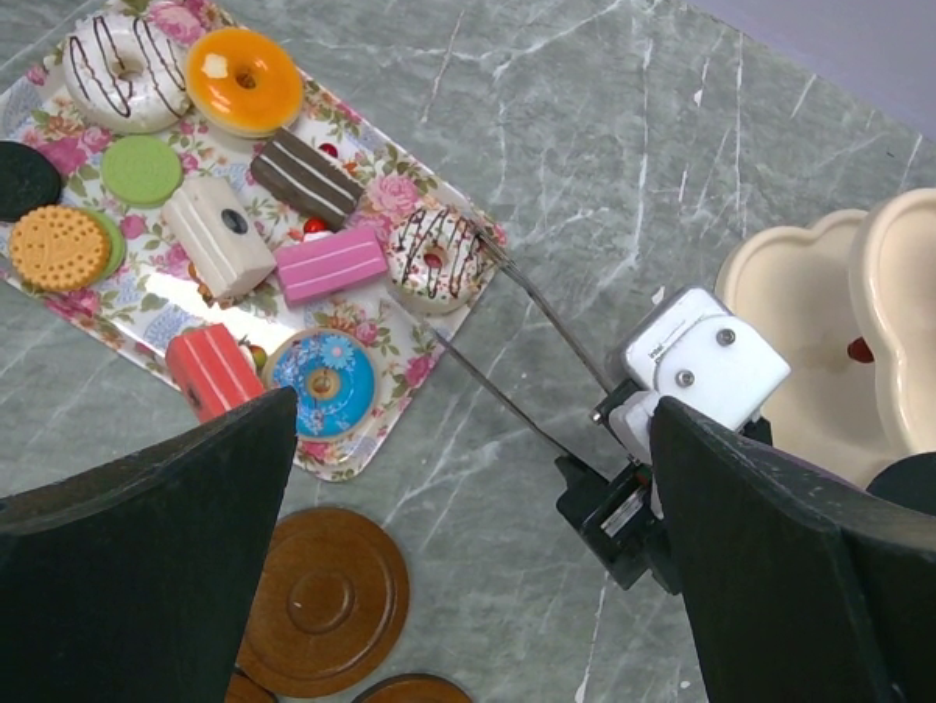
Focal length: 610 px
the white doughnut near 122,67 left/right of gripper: left
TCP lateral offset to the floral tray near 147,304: left by 0.208 m
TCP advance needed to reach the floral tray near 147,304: 0.163 m
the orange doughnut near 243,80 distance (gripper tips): 0.343 m
